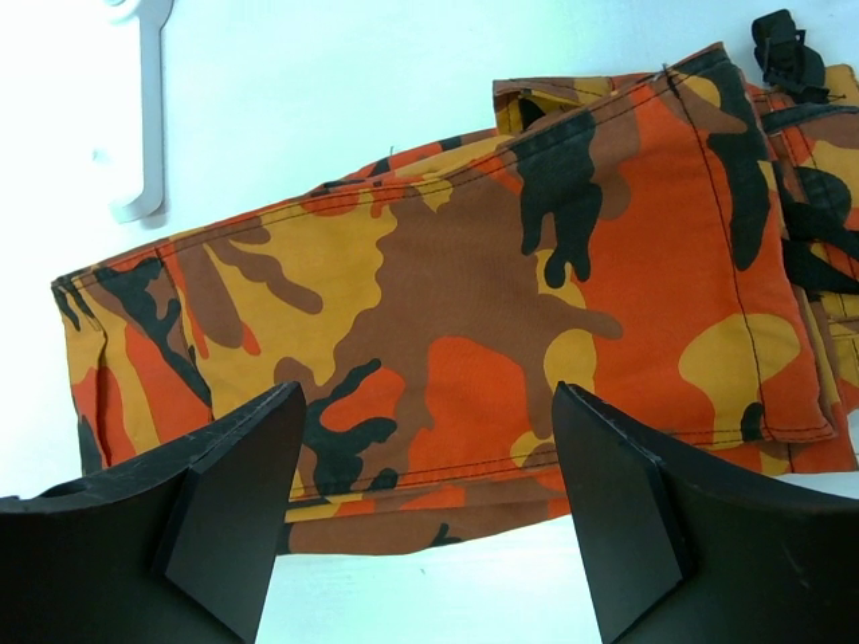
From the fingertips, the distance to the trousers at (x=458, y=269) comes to 6in.
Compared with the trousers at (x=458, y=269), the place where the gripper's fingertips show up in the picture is lower.
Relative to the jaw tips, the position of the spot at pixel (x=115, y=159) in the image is higher.
